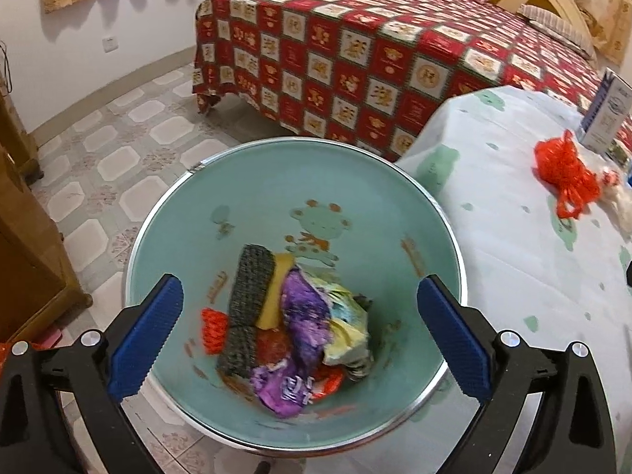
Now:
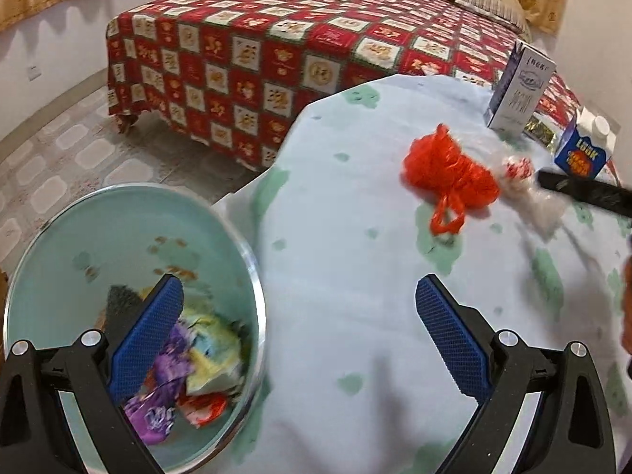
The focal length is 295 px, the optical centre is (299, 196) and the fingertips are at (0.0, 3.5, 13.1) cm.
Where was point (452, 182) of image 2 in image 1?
[570, 179]
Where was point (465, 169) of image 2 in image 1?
[579, 170]
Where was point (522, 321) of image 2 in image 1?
[616, 298]
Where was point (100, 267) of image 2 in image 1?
[234, 225]
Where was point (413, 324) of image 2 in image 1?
[561, 283]
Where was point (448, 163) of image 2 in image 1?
[570, 163]
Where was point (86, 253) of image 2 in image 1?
[227, 206]
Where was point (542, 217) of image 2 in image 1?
[624, 220]
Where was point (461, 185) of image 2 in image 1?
[576, 183]
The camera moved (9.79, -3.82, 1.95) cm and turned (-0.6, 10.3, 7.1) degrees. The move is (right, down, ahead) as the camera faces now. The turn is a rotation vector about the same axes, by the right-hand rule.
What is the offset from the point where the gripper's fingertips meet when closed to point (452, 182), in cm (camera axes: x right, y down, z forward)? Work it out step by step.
In image 1: (570, 179)
Lens distortion: too large to triangulate
Estimated depth ≈ 21.7 cm
Right of the camera ≈ 12.5 cm
Down from the camera ≈ -1.2 cm
From the fingertips = (right, down, depth) - fingertips = (12.5, -1.2, 21.7) - (0.0, 3.5, 13.1) = (12.5, -4.7, 8.6) cm
Between the fingers? no
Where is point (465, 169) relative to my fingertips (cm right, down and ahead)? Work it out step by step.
In image 1: (579, 170)
Lens distortion: too large to triangulate
Estimated depth ≈ 21.6 cm
Right of the camera ≈ 13.8 cm
Down from the camera ≈ -2.3 cm
From the fingertips = (right, down, depth) - fingertips = (13.8, -2.3, 21.6) - (0.0, 3.5, 13.1) = (13.8, -5.8, 8.5) cm
Between the fingers? no
